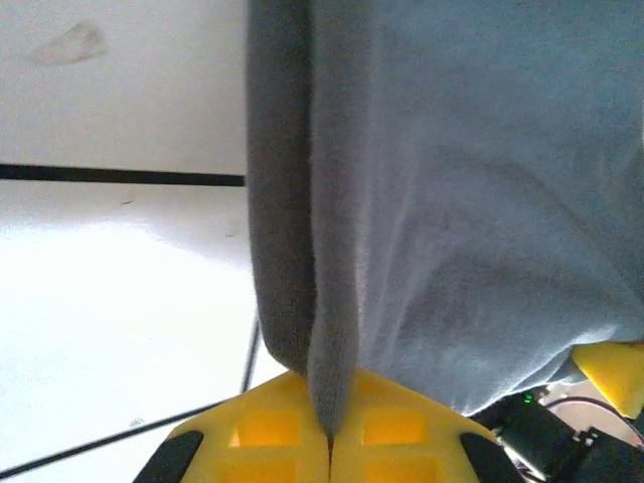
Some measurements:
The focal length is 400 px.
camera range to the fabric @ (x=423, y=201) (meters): 0.16
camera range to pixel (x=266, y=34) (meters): 0.10
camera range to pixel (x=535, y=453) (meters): 0.40
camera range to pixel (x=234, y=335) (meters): 0.16
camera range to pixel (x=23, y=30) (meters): 0.08
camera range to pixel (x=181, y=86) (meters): 0.10
